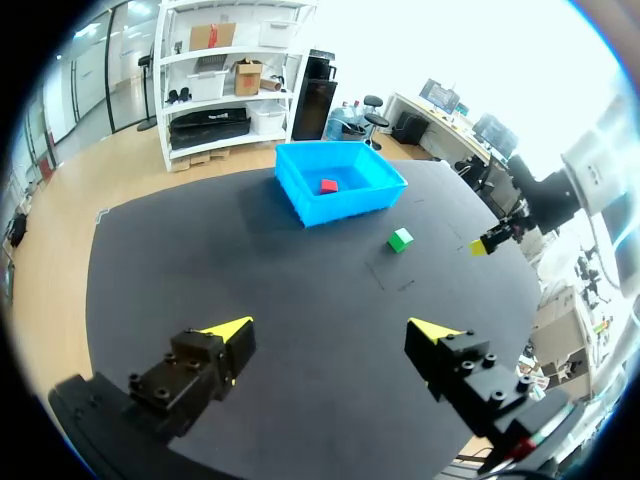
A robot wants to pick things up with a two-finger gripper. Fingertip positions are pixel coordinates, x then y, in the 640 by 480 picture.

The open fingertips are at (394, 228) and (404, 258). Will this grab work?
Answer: Yes

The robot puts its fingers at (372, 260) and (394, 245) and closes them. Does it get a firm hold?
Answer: No

